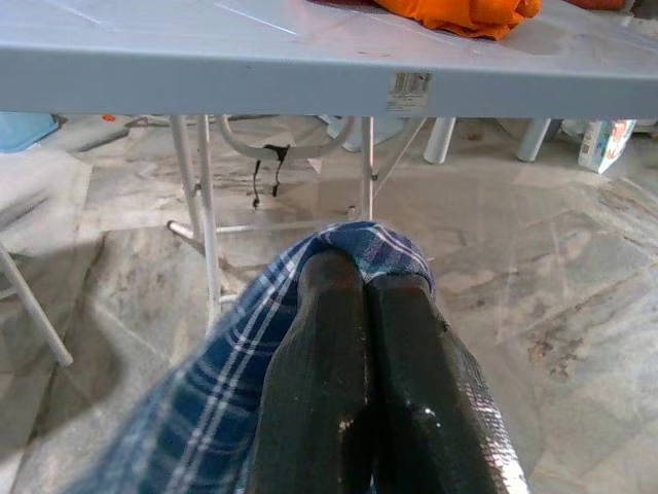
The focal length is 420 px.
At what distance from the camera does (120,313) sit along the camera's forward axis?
3.177ft

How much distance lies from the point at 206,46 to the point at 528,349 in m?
1.01

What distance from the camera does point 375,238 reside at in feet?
0.30

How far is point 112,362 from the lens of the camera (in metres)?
0.88

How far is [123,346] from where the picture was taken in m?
0.91

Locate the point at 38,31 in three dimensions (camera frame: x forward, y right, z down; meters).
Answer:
(0.275, -0.196, -0.141)

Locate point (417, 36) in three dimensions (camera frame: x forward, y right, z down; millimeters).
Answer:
(369, 72, -185)

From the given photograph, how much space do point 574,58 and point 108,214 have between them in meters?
1.19

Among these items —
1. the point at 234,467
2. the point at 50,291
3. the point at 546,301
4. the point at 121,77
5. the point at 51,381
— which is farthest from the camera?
the point at 546,301

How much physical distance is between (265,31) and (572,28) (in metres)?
0.38

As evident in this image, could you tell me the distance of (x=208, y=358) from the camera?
0.11 metres

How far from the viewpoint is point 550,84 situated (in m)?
0.35

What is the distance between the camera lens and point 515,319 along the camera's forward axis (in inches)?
42.93

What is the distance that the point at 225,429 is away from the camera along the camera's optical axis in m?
0.10

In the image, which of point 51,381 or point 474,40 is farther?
point 51,381

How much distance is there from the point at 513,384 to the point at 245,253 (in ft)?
2.43

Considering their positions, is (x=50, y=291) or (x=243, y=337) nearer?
(x=243, y=337)

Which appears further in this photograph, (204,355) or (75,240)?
(75,240)

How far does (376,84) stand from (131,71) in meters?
0.17

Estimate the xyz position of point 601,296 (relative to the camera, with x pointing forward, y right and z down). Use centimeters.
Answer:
(120.1, 76.1, 14.6)

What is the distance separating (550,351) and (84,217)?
1286mm

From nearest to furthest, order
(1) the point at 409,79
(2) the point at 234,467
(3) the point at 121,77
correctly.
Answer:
(2) the point at 234,467 → (3) the point at 121,77 → (1) the point at 409,79

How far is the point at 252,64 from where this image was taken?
0.925 ft
